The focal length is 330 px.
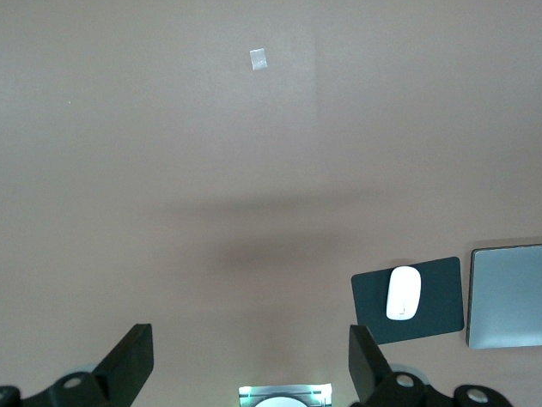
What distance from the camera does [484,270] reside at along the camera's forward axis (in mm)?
614

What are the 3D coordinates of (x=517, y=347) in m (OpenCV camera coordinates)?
(0.494, 0.289, 0.658)

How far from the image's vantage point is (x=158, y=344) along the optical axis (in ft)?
2.191

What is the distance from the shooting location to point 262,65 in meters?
0.543

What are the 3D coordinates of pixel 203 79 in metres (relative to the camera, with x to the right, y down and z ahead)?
(-0.112, -0.205, 0.549)

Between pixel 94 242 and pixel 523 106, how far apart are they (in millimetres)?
790

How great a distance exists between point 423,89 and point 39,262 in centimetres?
76.0

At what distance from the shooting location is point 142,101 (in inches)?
22.03

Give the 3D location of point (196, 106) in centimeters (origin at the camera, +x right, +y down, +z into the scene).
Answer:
(-12.6, -16.4, 56.0)

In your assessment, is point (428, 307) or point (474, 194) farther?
point (428, 307)

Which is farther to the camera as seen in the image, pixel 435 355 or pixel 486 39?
pixel 435 355

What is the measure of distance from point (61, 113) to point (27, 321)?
0.422 metres

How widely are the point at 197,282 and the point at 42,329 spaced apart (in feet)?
1.104

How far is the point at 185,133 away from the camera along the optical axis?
57.1 centimetres

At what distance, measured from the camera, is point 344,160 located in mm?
577

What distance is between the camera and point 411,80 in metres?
0.544

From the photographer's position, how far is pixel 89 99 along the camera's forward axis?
0.559 m

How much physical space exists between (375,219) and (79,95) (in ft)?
1.821

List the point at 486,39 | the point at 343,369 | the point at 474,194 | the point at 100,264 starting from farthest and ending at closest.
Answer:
the point at 343,369, the point at 100,264, the point at 474,194, the point at 486,39

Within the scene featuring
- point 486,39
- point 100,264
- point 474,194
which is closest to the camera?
point 486,39

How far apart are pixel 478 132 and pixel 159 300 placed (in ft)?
2.153

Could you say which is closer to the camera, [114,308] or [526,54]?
[526,54]

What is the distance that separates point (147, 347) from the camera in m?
0.144
